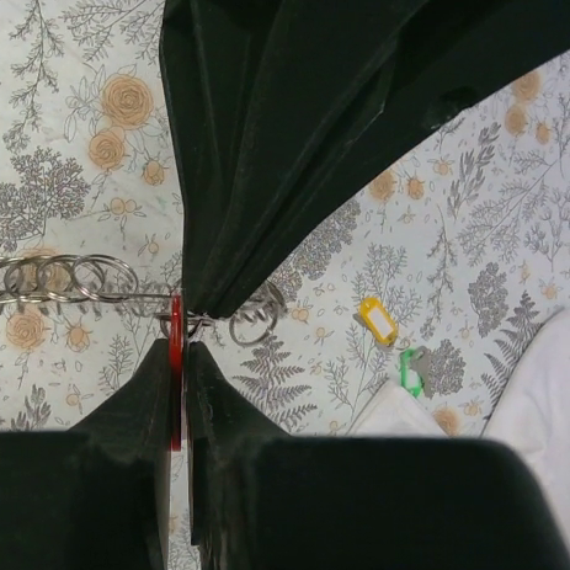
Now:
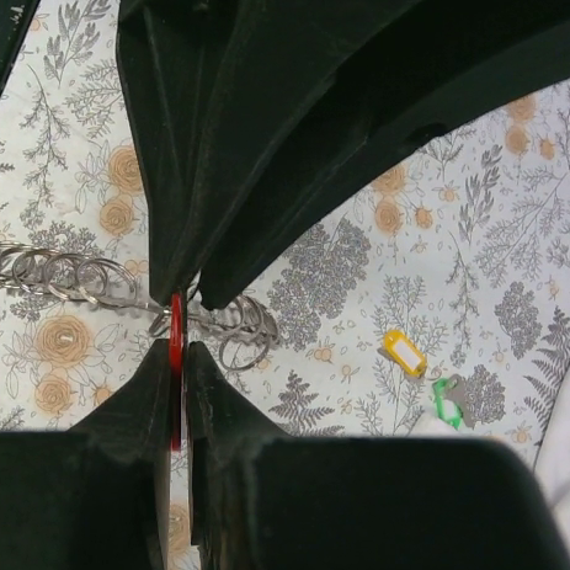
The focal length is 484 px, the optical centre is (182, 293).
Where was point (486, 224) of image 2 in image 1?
[474, 202]
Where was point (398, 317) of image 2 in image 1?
[377, 285]
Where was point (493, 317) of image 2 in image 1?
[465, 294]
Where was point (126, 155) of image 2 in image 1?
[122, 85]
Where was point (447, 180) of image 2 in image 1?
[443, 153]
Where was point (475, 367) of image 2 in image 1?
[442, 341]
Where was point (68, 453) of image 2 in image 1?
on the gripper
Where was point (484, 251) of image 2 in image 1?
[467, 229]
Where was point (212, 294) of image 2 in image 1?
moved
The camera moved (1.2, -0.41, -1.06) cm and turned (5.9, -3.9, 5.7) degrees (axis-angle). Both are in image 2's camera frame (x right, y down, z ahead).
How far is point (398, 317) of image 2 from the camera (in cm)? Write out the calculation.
Match in image 1: (377, 285)
Lens distortion: small
Without the rotation = (377, 285) rotated by (-5.9, 3.9, -5.7) degrees = (417, 314)
Disparity in x = 417 - 398 = 19 px
Pixels from centre = 417 - 182 = 235 px
Depth = (focal length * move right - pixels from centre * move ahead) / disparity = (484 * 1.2 - 235 * (-1.06)) / 19 = (580.8 - (-249.1)) / 19 = 829.9 / 19 = 43.7 cm
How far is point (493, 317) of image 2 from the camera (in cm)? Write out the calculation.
Match in image 1: (465, 294)
Lens distortion: small
Without the rotation = (465, 294) rotated by (-5.9, 3.9, -5.7) degrees = (513, 314)
Disparity in x = 513 - 493 = 20 px
Pixels from centre = 513 - 182 = 331 px
Depth = (focal length * move right - pixels from centre * move ahead) / disparity = (484 * 1.2 - 331 * (-1.06)) / 20 = (580.8 - (-350.86)) / 20 = 931.66 / 20 = 46.6 cm
